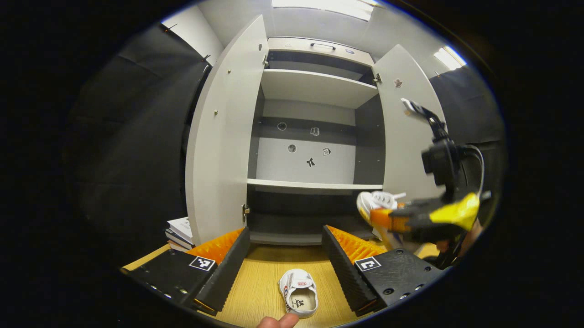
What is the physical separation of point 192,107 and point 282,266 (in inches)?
43.48

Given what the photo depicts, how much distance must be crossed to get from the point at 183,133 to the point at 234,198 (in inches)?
28.14

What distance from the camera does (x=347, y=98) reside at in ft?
1.935

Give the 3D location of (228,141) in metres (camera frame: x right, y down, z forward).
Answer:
(-0.125, -0.055, 0.272)

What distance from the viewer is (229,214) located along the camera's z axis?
0.281m

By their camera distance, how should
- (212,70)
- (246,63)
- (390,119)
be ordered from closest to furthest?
(212,70), (246,63), (390,119)

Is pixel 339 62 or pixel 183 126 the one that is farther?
pixel 183 126

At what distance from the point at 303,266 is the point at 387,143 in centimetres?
57.1

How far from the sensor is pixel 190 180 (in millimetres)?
158

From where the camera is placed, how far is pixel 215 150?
0.710 ft

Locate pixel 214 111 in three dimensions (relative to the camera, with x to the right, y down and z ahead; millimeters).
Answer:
(-120, -97, 192)

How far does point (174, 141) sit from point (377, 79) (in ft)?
3.553

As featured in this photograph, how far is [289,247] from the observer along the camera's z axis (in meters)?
0.516

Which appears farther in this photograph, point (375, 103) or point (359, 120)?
point (359, 120)

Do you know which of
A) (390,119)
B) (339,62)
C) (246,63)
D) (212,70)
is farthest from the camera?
(339,62)

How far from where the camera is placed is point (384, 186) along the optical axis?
1.407 ft

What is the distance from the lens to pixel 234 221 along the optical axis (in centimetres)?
30.9

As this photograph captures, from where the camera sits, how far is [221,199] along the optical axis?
249 mm

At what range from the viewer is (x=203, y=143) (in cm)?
17.9

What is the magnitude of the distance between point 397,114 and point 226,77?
0.498 m

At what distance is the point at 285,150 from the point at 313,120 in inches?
8.84

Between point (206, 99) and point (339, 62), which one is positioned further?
point (339, 62)

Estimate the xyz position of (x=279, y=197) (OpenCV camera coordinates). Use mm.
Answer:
(-52, 162, 652)
